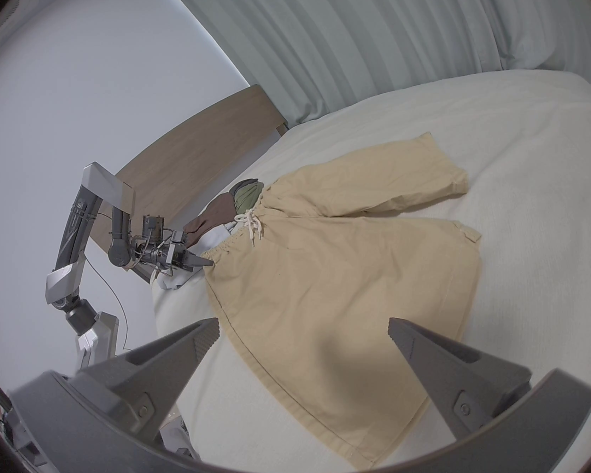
| the surface at (211, 293) ↔ the surface at (232, 72) distance | 1603 mm |
| range to the surface at (368, 143) | 434 mm |
| viewer distance to the surface at (375, 265) | 195 mm |
| distance the surface at (365, 267) to the surface at (375, 265) | 14 mm |
| the surface at (232, 72) depth value | 1080 mm |
| distance camera to the surface at (200, 190) | 995 mm |
| real distance the surface at (368, 143) to the surface at (338, 265) | 378 mm |
